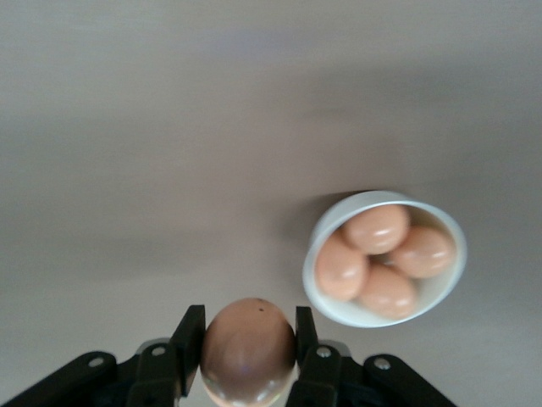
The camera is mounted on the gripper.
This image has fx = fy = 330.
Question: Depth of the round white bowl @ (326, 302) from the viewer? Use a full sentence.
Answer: The round white bowl @ (326, 302) has a depth from the camera of 10.4 inches.

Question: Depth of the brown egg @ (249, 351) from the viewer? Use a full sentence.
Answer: The brown egg @ (249, 351) has a depth from the camera of 5.3 inches.

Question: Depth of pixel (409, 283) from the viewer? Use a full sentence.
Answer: Pixel (409, 283) has a depth from the camera of 10.1 inches.

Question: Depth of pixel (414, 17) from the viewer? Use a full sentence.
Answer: Pixel (414, 17) has a depth from the camera of 8.5 inches.

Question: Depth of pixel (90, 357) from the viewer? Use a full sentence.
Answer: Pixel (90, 357) has a depth from the camera of 4.3 inches.

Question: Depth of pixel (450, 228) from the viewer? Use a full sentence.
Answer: Pixel (450, 228) has a depth from the camera of 9.9 inches.

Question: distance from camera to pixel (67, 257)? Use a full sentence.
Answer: In camera coordinates, pixel (67, 257) has a depth of 11.5 inches.

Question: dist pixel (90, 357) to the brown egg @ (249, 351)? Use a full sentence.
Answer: The segment joining pixel (90, 357) and the brown egg @ (249, 351) has a length of 2.3 inches.

